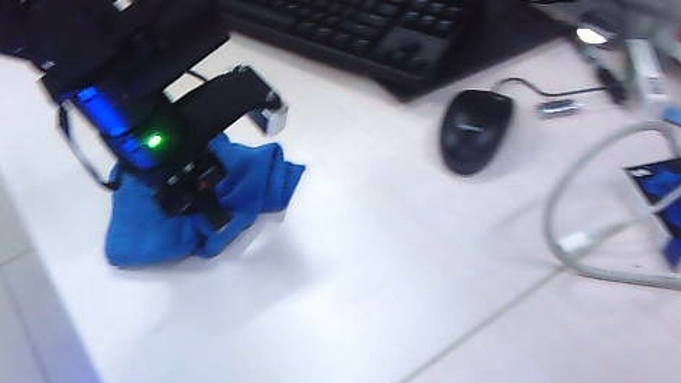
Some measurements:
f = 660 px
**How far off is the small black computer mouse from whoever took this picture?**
That's 0.599 m.

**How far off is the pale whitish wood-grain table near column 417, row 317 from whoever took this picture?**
That's 0.510 m.

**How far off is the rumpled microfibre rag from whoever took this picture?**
That's 0.554 m.

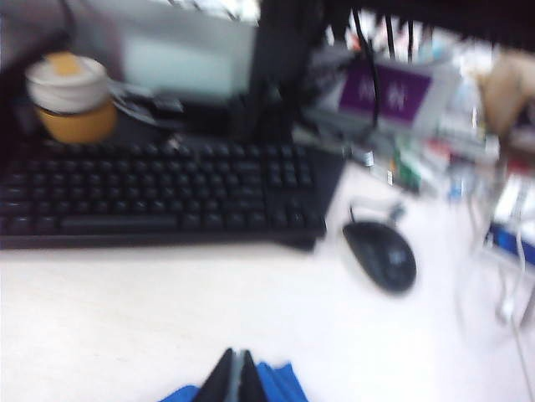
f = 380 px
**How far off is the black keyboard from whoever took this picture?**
That's 0.430 m.

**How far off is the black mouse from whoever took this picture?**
That's 0.427 m.

